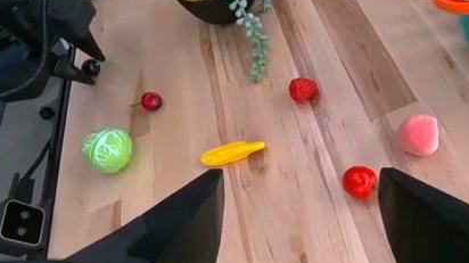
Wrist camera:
### Jaw opening for the pink ball @ column 417, row 136? Answer in inches. Number only.
1.2

